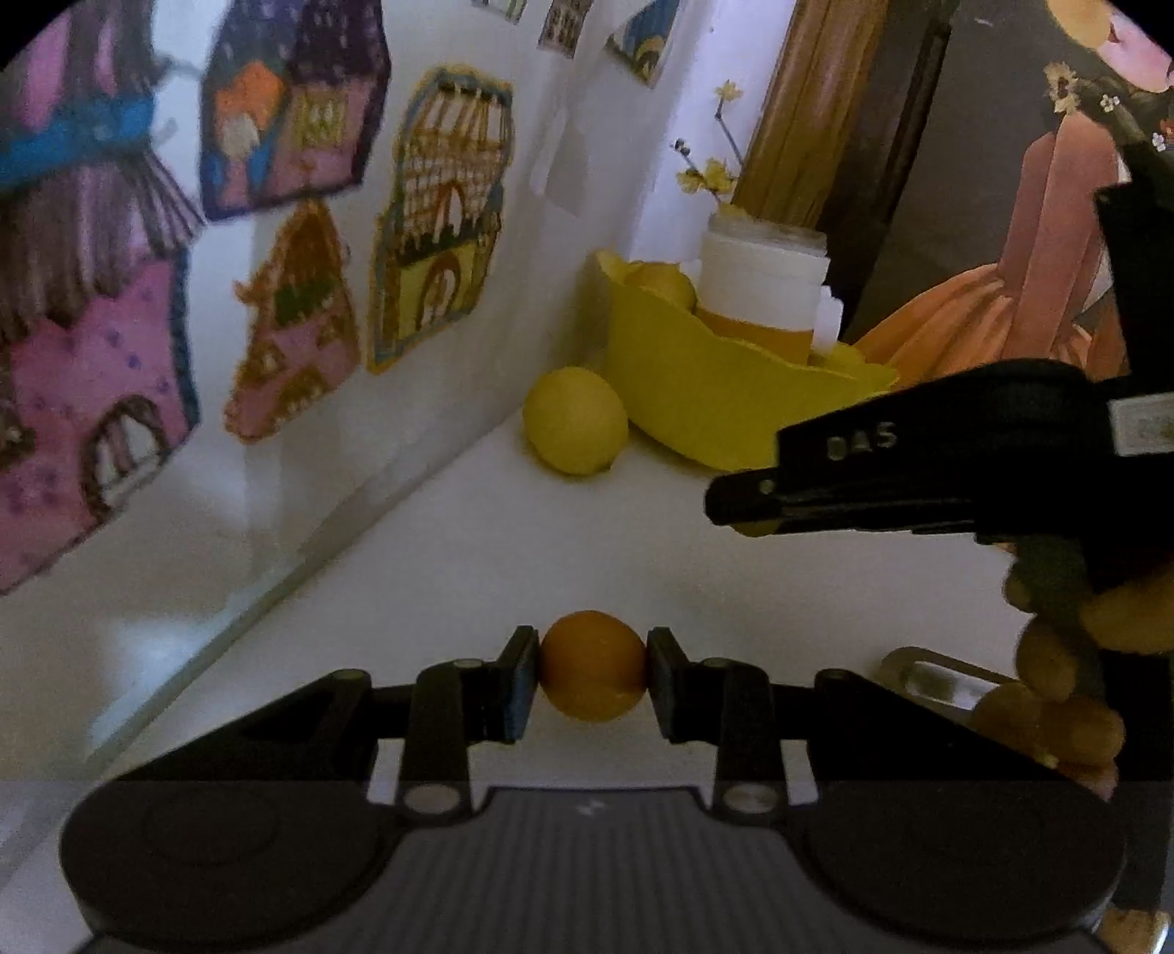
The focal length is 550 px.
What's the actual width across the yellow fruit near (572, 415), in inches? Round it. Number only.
2
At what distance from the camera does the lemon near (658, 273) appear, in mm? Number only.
335
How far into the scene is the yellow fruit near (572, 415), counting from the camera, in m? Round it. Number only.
0.27
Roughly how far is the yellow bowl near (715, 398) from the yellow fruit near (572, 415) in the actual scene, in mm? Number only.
82
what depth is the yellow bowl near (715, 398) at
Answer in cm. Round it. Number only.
29
